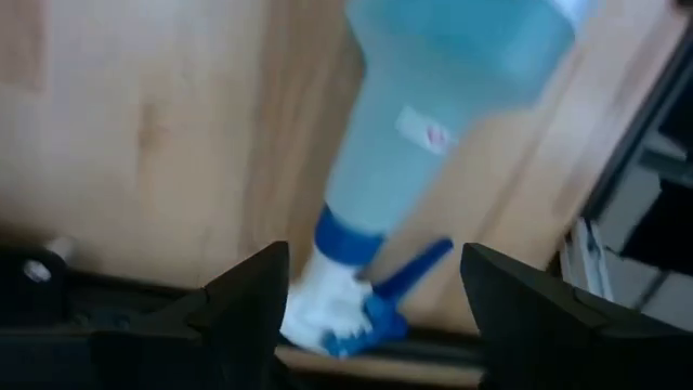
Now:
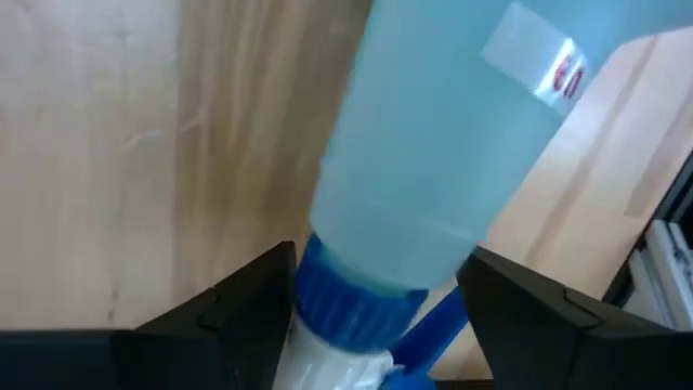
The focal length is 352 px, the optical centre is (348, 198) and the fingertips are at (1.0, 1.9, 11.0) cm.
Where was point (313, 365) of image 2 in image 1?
[318, 277]
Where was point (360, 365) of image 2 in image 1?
[344, 274]
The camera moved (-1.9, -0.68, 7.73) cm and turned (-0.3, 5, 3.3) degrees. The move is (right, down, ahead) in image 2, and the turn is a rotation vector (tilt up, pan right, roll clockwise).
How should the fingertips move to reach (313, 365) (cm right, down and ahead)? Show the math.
In image 1: (318, 277)
Lens distortion: small
With the camera's turn undone = (318, 277) rotated by (0.3, -5, -3.3) degrees = (291, 278)
Shift in y = 278 - 365 = -87 px
Pixels from centre = 278 - 198 = 80 px
Depth = (focal length * move down - pixels from centre * move ahead) / shift = (352 * (-0.68) - 80 * 7.73) / (-87) = (-239.36 - 618.4) / (-87) = -857.76 / (-87) = 9.9 cm
Right of the camera = (x - centre x) * depth / focal length = (313 - 348) * 9.9 / 352 = -1.0 cm
Down from the camera = (y - centre y) * depth / focal length = (365 - 198) * 9.9 / 352 = 4.7 cm
From the fingertips = (right, down, depth) - fingertips = (-1.0, 4.7, 9.9) - (1.0, 1.9, 11.0) = (-2.0, 2.8, -1.1) cm
Between the fingers? no
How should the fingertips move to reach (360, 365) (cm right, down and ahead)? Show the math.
In image 1: (344, 274)
Lens distortion: small
With the camera's turn undone = (344, 274) rotated by (0.3, -5, -3.3) degrees = (318, 273)
Shift in y = 273 - 365 = -92 px
Pixels from centre = 273 - 198 = 75 px
Depth = (focal length * move down - pixels from centre * move ahead) / shift = (352 * (-0.68) - 75 * 7.73) / (-92) = (-239.36 - 579.75) / (-92) = -819.11 / (-92) = 8.9 cm
Right of the camera = (x - centre x) * depth / focal length = (360 - 348) * 8.9 / 352 = 0.3 cm
Down from the camera = (y - centre y) * depth / focal length = (365 - 198) * 8.9 / 352 = 4.2 cm
From the fingertips = (right, down, depth) - fingertips = (0.3, 4.2, 8.9) - (1.0, 1.9, 11.0) = (-0.7, 2.3, -2.1) cm
Between the fingers? maybe
